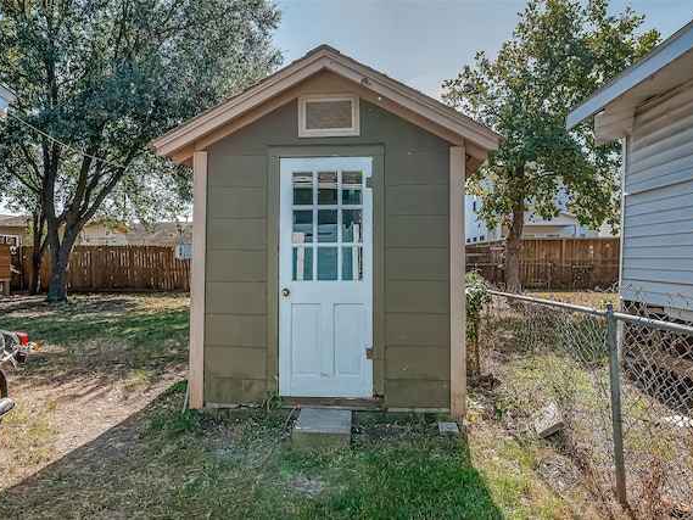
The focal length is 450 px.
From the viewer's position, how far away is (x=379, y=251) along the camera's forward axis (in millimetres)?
3874

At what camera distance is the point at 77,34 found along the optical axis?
10.3m

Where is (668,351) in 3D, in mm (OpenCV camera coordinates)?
(3004, 854, 4260)

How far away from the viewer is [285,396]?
3934 millimetres

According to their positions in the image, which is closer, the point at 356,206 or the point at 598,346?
the point at 356,206

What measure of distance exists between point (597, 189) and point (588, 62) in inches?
107

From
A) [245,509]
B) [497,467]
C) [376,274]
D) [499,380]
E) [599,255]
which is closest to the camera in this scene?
[245,509]

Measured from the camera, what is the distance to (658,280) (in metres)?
4.92

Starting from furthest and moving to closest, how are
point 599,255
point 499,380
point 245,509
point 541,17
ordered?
point 599,255, point 541,17, point 499,380, point 245,509

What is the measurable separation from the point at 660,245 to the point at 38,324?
9680mm

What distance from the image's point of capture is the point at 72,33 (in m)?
10.2

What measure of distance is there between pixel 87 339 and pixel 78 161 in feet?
24.6

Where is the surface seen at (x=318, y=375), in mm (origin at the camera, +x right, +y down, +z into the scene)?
(-245, 1009, 3926)

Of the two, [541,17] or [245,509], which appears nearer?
[245,509]

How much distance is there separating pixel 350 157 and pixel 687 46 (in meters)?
2.89

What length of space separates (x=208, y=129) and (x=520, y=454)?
3547 mm

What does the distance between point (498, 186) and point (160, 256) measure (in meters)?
10.2

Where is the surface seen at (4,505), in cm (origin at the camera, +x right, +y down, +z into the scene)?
(-201, 145, 262)

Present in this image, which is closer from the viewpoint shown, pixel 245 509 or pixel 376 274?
pixel 245 509

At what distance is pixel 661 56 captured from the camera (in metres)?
4.05

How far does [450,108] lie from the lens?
364 cm

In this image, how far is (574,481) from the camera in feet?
9.36

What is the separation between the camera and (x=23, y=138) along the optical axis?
10.2 m
